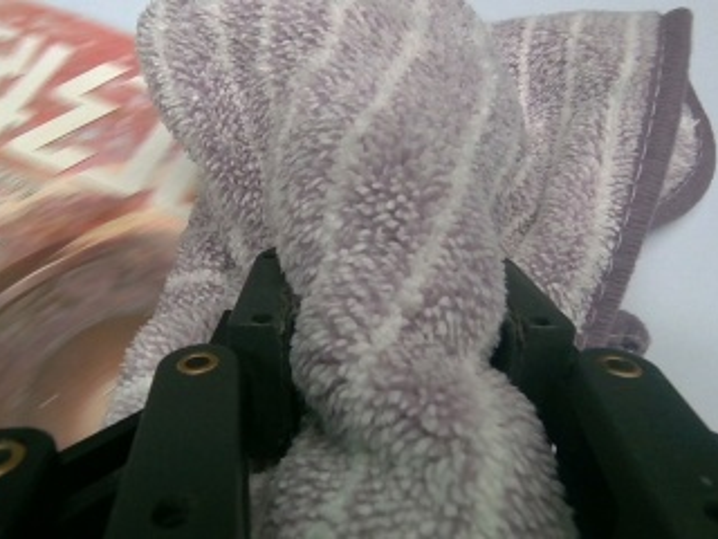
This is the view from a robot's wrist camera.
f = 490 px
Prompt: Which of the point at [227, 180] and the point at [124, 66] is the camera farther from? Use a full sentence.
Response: For the point at [227, 180] versus the point at [124, 66], the deeper object is the point at [124, 66].

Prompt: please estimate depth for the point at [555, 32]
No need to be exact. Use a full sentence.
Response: The estimated depth of the point at [555, 32] from the camera is 13 cm.

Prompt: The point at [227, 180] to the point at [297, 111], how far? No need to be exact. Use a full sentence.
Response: Measured point to point, the point at [227, 180] and the point at [297, 111] are 2 cm apart.

